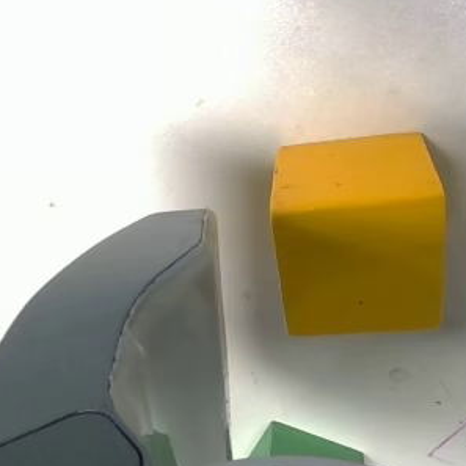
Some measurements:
1. Tell me the distance from the viewpoint to the small matte yellow cube at 358,215. [centimetres]
14.5 cm.
2. For my lab report, what is the width of the small matte yellow cube at 358,215? [centimetres]
4.0 cm.
